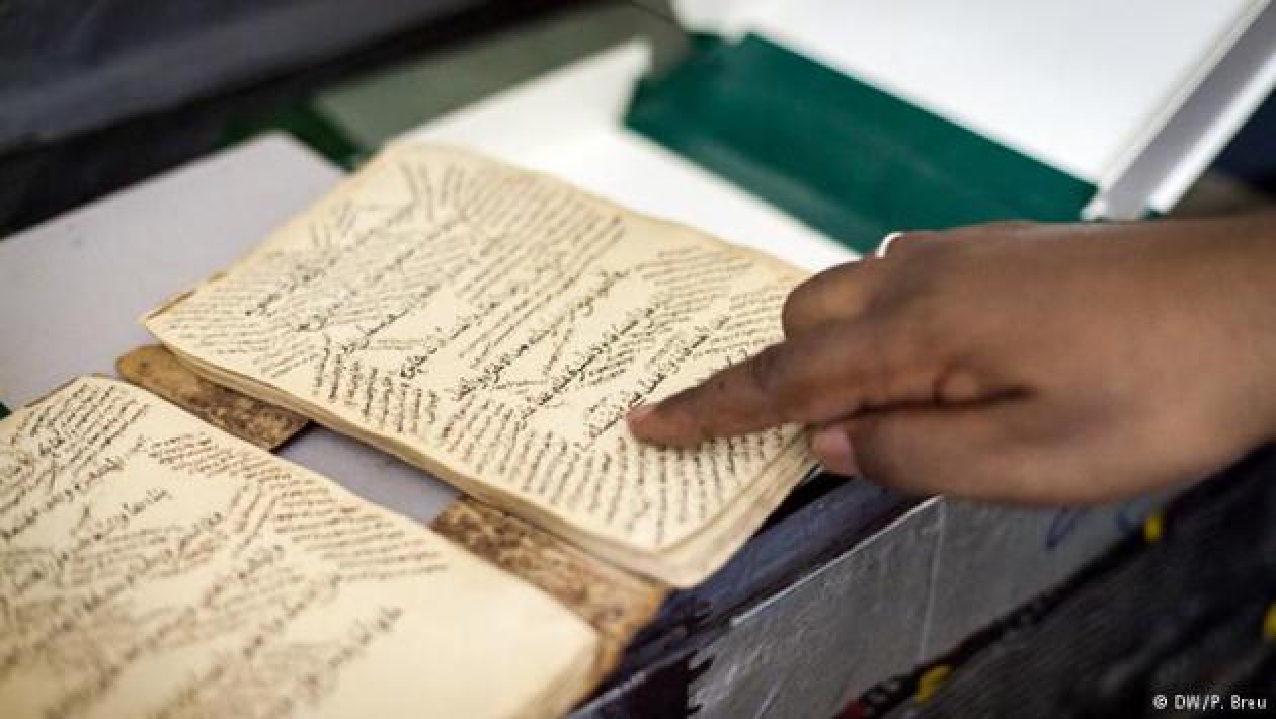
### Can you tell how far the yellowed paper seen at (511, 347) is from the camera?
Roughly 46.7 cm.

